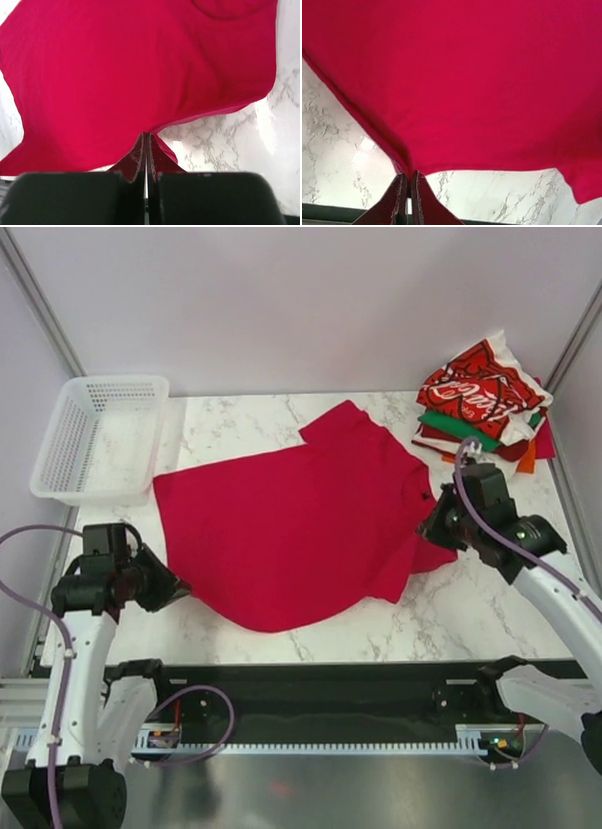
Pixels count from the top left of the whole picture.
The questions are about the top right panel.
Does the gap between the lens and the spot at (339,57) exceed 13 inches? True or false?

false

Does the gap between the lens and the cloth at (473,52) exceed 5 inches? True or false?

true

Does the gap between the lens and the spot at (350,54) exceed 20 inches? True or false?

false

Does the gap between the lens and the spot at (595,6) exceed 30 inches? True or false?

false

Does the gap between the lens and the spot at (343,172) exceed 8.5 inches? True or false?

true

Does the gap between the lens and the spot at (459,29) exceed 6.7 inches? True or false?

true

